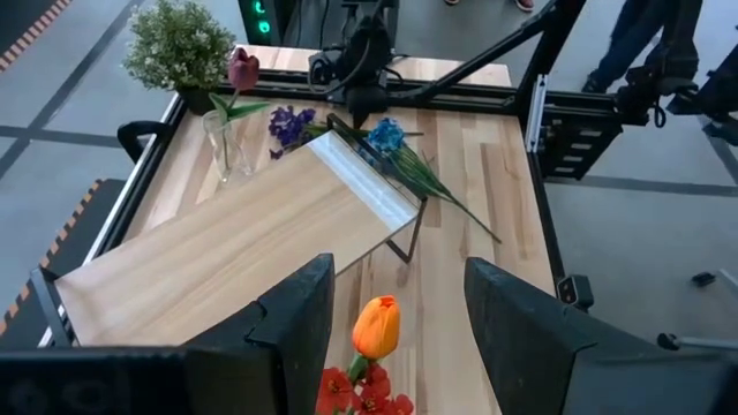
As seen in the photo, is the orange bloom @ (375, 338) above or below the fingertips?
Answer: below
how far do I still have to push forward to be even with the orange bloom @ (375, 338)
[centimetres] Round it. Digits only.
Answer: 14
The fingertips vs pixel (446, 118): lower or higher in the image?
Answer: lower
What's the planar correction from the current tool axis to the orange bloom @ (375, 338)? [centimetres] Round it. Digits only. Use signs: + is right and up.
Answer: -1, -14
